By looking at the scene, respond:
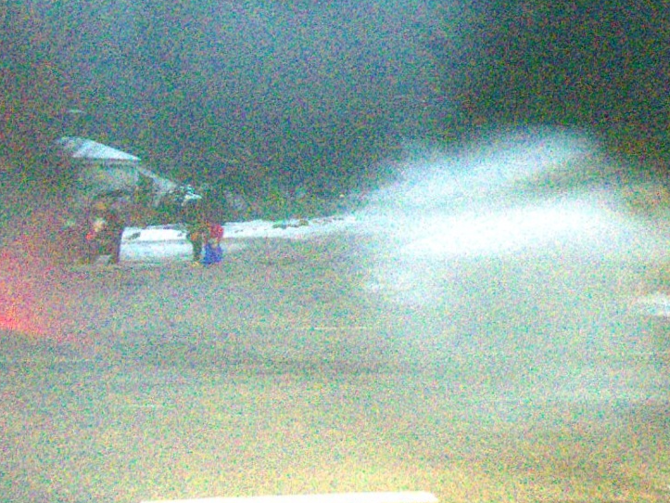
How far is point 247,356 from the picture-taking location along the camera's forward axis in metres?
15.0

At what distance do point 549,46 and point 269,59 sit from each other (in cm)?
3385

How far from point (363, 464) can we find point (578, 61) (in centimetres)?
3138

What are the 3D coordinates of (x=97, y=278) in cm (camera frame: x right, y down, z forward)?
(-522, 56, 3328)

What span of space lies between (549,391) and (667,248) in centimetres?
1571

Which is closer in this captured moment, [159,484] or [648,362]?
[159,484]

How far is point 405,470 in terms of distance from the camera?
8475 mm

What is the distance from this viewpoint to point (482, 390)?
12.1m

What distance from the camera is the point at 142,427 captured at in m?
10.3

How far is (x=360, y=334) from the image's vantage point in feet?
58.0

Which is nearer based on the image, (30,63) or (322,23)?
(30,63)

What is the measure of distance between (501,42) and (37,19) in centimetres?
1389

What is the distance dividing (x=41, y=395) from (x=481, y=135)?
29.1 metres

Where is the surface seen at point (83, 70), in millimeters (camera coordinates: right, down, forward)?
(-7437, -5108, 44541)

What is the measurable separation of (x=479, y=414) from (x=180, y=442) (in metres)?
2.45

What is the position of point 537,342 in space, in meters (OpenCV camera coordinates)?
(2.27, 0.97, 16.68)

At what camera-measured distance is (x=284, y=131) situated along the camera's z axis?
2868 inches

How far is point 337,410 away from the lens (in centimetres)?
1109

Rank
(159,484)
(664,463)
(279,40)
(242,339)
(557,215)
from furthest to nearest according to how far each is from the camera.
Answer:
(279,40) → (557,215) → (242,339) → (664,463) → (159,484)

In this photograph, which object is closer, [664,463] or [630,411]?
[664,463]

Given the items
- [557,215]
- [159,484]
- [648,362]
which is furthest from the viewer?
[557,215]

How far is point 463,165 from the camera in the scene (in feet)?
136

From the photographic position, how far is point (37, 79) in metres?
48.6
